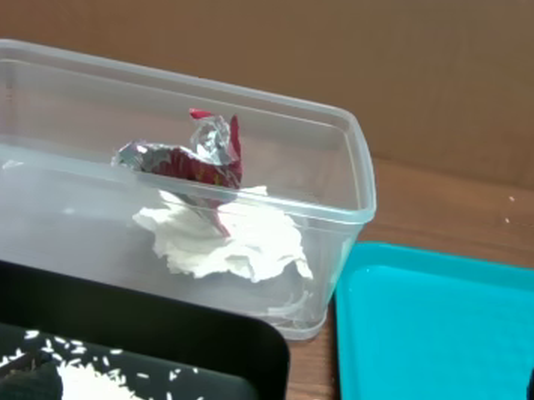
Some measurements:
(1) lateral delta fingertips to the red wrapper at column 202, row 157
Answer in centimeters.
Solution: Should be 4.9 centimeters left.
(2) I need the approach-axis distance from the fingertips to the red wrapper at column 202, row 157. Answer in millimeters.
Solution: Looks like 170 millimeters.
